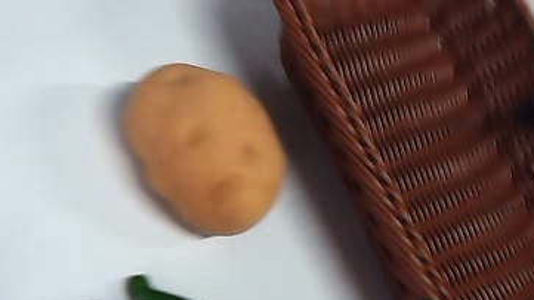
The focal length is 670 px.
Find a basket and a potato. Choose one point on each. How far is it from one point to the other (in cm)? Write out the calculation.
Basket: pixel (515, 225), depth ~ 45.4 cm
Potato: pixel (203, 138), depth ~ 30.8 cm
Difference across the image ~ 20.4 cm
Depth difference = 45.4 - 30.8 = 14.6 cm
Distance = sqrt(difference across the image**2 + depth difference**2) = sqrt(20.4**2 + 14.6**2) = 25.1 cm
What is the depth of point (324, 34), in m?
0.456
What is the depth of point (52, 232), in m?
0.310
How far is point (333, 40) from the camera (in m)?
0.458
